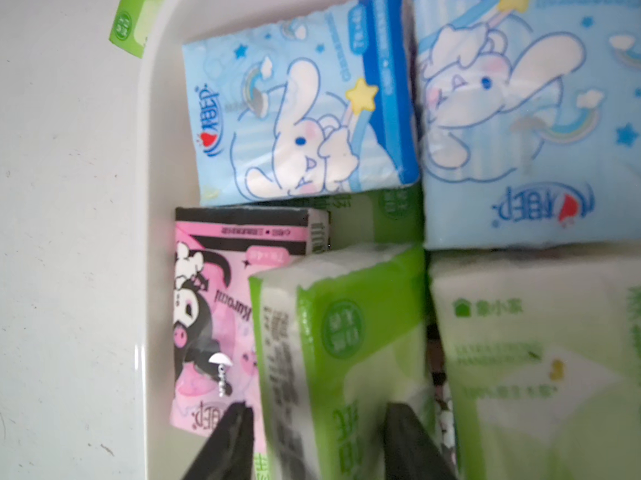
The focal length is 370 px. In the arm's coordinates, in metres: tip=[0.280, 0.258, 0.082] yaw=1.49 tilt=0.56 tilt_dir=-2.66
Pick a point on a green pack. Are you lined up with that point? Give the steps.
Green pack: pixel (351, 341)
Going straight down, the gripper lands at: (310, 423)
Gap right in the image: about 0.013 m
Gap up in the image: about 0.026 m
Image right, in the arm's axes = (cos(yaw), sin(yaw)) = (cos(1.49), sin(1.49)) = (0.081, 0.997)
Image up, in the arm's axes = (-sin(yaw), cos(yaw)) = (-0.997, 0.081)
Move = gap right * image right + gap up * image up = 0.013 * (0.081, 0.997) + 0.026 * (-0.997, 0.081) = (-0.025, 0.015) m
New position = tip + move = (0.280, 0.258) + (-0.025, 0.015) = (0.255, 0.273) m
Distance to move = sqrt((-0.025)^2 + 0.015^2) = 0.029 m
Lined up (within 0.02 m)? 0.029 >= 0.02, so no
